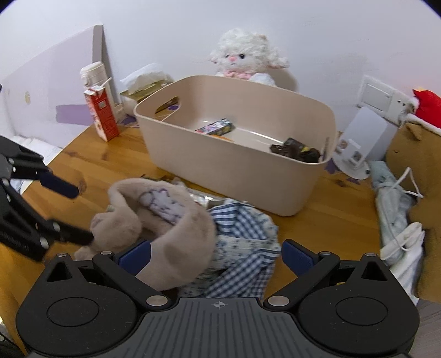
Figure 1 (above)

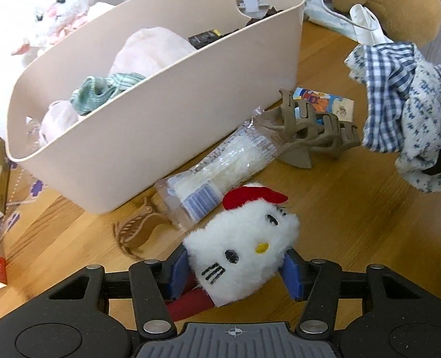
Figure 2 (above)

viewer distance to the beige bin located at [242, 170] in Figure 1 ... 24.6 cm
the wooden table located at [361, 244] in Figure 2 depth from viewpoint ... 19.2 cm
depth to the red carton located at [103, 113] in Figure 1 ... 38.3 cm
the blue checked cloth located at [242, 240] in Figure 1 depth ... 19.8 cm
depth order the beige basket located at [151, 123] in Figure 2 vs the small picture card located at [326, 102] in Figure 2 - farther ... The small picture card
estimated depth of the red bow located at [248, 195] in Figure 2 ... 15.1 cm
